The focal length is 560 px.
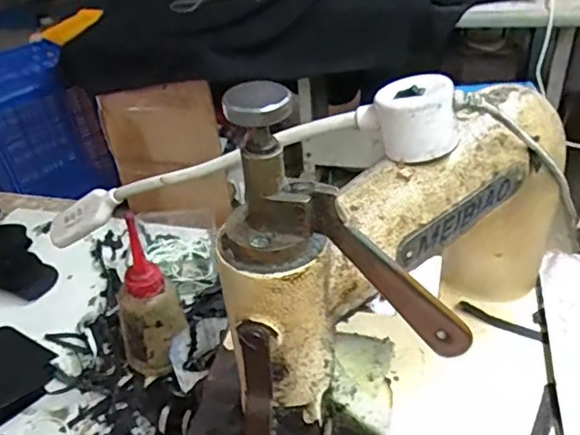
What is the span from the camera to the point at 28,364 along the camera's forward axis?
1.829 ft

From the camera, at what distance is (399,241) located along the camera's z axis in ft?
0.889

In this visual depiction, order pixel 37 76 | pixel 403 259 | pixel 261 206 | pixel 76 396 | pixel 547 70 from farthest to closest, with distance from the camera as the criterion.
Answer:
pixel 37 76 > pixel 547 70 > pixel 76 396 > pixel 403 259 > pixel 261 206

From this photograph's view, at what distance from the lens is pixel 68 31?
7.465 feet

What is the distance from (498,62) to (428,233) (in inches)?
61.19

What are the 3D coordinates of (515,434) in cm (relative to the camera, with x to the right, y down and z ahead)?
(13.6, 13.1, 33.5)

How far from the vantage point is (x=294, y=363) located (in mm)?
252

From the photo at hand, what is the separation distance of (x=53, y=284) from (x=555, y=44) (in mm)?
1429

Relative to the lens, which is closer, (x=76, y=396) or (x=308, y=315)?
(x=308, y=315)

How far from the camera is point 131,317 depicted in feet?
1.700

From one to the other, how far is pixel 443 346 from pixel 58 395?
1.418ft

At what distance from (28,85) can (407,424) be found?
80.66 inches

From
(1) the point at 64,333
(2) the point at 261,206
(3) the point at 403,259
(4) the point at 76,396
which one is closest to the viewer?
(2) the point at 261,206

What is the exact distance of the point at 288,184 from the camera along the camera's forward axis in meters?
0.220

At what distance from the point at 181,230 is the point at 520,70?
51.76 inches

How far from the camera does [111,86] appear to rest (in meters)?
1.777

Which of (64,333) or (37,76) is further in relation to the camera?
(37,76)

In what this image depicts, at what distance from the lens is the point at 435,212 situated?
0.283 metres

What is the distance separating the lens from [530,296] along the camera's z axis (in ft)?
1.389

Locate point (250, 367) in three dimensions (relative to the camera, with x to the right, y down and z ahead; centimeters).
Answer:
(-1.7, 6.6, 24.4)

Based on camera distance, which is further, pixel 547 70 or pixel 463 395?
pixel 547 70

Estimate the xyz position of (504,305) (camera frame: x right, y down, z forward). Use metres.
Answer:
(0.158, 0.065, 0.411)

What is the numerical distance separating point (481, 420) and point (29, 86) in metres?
2.077
